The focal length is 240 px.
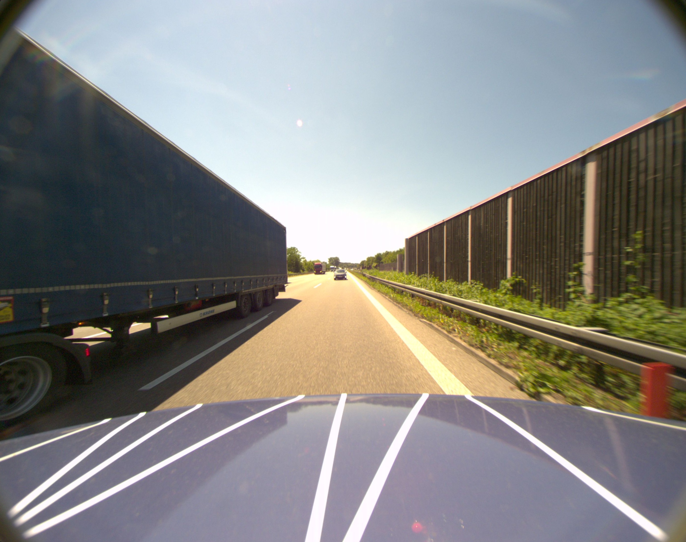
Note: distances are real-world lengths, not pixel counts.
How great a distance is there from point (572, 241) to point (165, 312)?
7.55 meters

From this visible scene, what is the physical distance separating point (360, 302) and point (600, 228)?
8.79 metres

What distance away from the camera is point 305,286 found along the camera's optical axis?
2356 cm

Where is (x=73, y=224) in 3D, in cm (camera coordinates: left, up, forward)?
(330, 61, 293)

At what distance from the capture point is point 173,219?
468cm

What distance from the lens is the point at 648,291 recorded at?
3.35 metres

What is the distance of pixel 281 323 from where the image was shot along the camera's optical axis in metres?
7.59

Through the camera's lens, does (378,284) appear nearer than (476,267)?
No

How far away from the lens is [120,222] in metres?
3.56

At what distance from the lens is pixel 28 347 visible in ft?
8.29

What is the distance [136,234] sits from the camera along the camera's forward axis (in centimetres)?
382

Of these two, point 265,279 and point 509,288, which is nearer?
point 509,288

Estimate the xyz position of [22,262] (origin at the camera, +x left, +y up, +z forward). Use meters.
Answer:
(3.30, 0.11, 2.47)

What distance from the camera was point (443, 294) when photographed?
8308mm

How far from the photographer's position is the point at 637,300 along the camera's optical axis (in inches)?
134

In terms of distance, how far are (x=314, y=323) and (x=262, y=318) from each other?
6.92 ft

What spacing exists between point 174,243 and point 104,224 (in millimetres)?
1352

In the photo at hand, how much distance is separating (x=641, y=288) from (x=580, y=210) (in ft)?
5.27

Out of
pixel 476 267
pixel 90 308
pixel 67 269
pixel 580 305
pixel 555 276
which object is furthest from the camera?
pixel 476 267

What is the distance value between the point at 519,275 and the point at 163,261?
762 centimetres

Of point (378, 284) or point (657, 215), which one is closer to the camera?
point (657, 215)

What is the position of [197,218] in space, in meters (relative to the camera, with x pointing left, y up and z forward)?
(3.34, 1.25, 5.46)

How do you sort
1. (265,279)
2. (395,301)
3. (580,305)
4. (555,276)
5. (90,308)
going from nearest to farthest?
(90,308) < (580,305) < (555,276) < (265,279) < (395,301)
